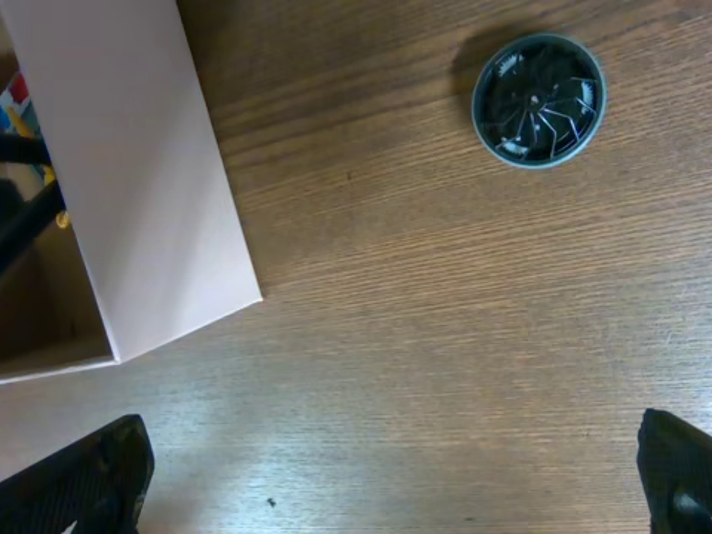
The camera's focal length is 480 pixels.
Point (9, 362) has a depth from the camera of 29.4 centimeters.
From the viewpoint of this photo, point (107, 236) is 20.4 centimeters away.
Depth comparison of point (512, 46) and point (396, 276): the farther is point (396, 276).
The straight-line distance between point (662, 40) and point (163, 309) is 24.4 centimeters.
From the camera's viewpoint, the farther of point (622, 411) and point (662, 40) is point (622, 411).
